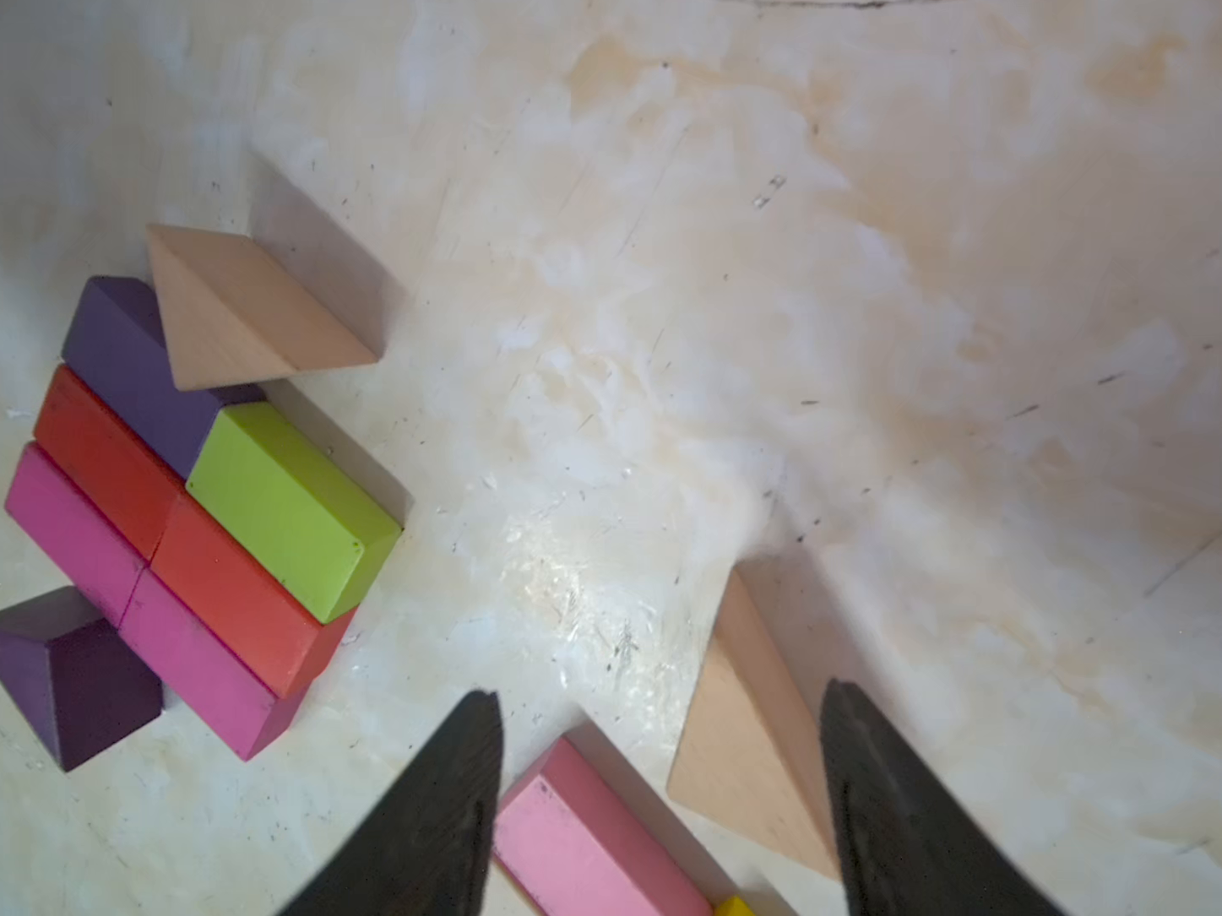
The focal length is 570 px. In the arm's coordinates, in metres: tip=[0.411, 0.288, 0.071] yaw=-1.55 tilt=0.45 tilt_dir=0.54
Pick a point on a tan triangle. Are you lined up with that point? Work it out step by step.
Tan triangle: pixel (746, 741)
Spot straight below the gripper: (712, 587)
Offset right in the picture ≈ 0.011 m
Offset up in the picture ≈ -0.026 m
Picture right, in the arm's axes = (cos(yaw), sin(yaw)) = (cos(-1.55), sin(-1.55)) = (0.021, -1.000)
Picture up, in the arm's axes = (-sin(yaw), cos(yaw)) = (1.000, 0.021)
Move = offset right × picture right + offset up × picture up = 0.011 × (0.021, -1.000) + (-0.026) × (1.000, 0.021) = (-0.026, -0.012) m
Goal = tip + move = (0.411, 0.288) + (-0.026, -0.012) = (0.385, 0.276) m
Distance to move = √((-0.026)² + (-0.012)²) = 0.029 m
Lined up (within 0.02 m)? 0.029 ≥ 0.02, so no
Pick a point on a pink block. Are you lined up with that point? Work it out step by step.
Pink block: pixel (595, 847)
Spot straight below the gripper: (712, 587)
Offset right in the picture ≈ -0.027 m
Offset up in the picture ≈ -0.063 m
Picture right, in the arm's axes = (cos(yaw), sin(yaw)) = (cos(-1.55), sin(-1.55)) = (0.021, -1.000)
Picture up, in the arm's axes = (-sin(yaw), cos(yaw)) = (1.000, 0.021)
Move = offset right × picture right + offset up × picture up = -0.027 × (0.021, -1.000) + (-0.063) × (1.000, 0.021) = (-0.064, 0.026) m
Goal = tip + move = (0.411, 0.288) + (-0.064, 0.026) = (0.347, 0.314) m
Distance to move = √((-0.064)² + 0.026²) = 0.069 m
Lined up (within 0.02 m)? 0.069 ≥ 0.02, so no
